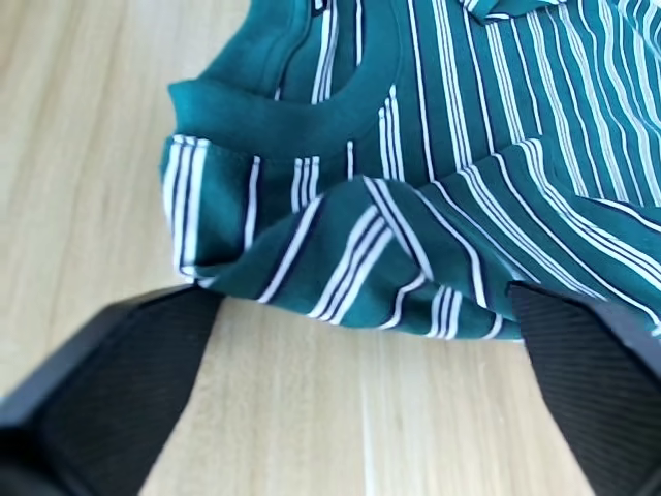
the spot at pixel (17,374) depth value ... 0.085 m
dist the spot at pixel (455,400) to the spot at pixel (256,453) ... 0.079 m
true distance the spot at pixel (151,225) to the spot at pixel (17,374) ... 0.055 m
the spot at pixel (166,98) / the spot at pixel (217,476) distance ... 0.131 m
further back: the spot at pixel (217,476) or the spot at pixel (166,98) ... The spot at pixel (166,98)
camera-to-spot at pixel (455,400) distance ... 0.127 m
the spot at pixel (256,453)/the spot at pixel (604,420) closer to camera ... The spot at pixel (604,420)
